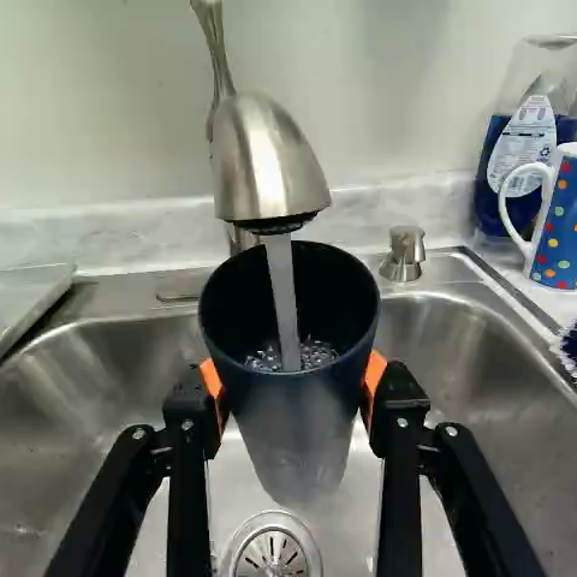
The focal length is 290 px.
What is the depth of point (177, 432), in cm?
11.9
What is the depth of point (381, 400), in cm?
13.1
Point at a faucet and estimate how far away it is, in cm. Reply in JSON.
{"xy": [272, 189], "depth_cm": 11.4}
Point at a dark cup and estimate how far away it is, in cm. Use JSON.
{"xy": [344, 299], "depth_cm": 13.3}
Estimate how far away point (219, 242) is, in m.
0.43
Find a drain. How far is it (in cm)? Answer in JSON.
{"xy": [272, 546], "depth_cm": 33.5}
